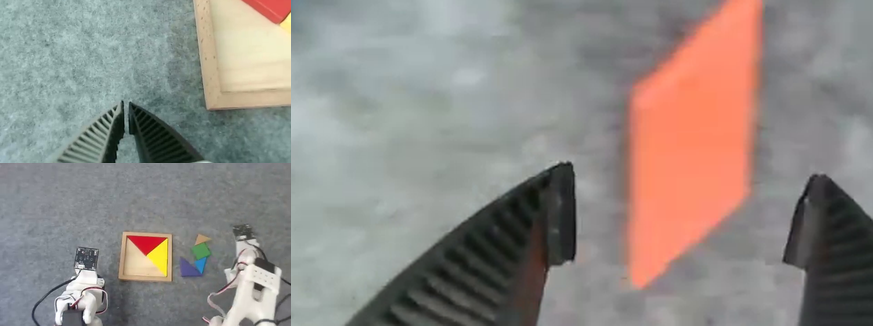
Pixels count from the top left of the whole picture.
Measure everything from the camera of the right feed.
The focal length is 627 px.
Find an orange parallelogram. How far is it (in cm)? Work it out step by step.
Location: (693, 134)
Opposite edges: (628, 133), (755, 142)
Apparent size = √((755 − 628)² + (142 − 133)²) = 127 px
True size ≈ 3.2 cm
Distance = focal length × true size / apparent size = 627 × 3.2 / 127 = 15.8 cm
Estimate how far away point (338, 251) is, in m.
0.15
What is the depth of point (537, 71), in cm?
14.4
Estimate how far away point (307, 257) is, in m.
0.15
